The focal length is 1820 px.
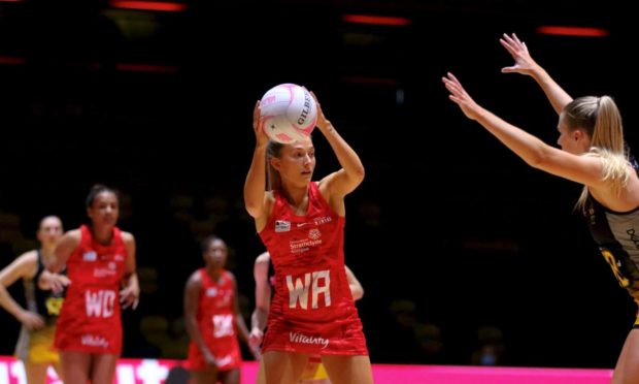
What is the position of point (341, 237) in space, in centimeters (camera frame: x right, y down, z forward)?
(10, 21, 849)

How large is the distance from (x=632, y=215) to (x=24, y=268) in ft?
26.8

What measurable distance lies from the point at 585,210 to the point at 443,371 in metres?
6.76

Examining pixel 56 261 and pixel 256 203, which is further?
pixel 56 261

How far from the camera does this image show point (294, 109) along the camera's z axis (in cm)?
821

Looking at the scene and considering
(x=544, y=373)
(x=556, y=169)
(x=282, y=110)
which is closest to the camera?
(x=556, y=169)

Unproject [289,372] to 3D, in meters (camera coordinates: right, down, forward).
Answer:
(-0.14, 0.82, 8.27)

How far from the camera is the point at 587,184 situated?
7.11 m

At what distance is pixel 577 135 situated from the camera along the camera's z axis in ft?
25.1

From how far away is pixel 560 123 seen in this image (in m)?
7.91

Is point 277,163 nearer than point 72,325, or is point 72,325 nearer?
point 277,163

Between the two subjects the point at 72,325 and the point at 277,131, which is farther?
the point at 72,325

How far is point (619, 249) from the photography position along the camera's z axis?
24.8 feet

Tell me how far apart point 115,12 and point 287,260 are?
1519 centimetres

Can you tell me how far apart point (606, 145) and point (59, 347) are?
575 centimetres

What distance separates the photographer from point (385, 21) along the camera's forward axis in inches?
901

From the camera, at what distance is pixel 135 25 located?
23031 mm

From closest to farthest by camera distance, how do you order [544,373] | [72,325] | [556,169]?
[556,169], [72,325], [544,373]

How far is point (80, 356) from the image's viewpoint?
12125mm

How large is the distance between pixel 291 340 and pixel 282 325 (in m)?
0.10

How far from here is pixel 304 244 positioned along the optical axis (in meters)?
8.34

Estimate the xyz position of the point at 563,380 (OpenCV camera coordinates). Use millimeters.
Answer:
(1964, 1516, 14641)

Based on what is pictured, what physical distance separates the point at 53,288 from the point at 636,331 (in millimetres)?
6236
